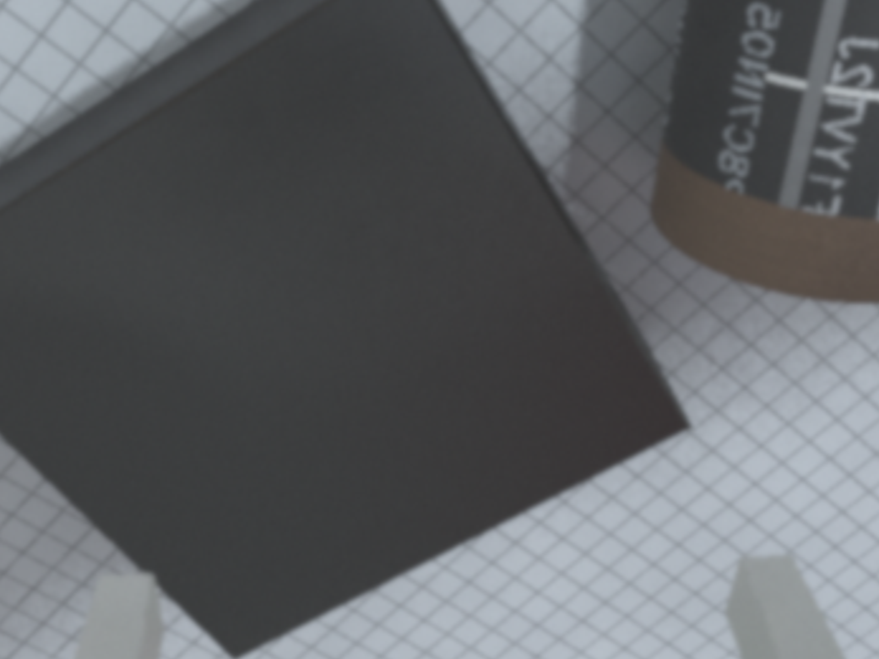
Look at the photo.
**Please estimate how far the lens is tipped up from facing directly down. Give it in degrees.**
34 deg

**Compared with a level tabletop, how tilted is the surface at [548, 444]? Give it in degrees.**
0 deg

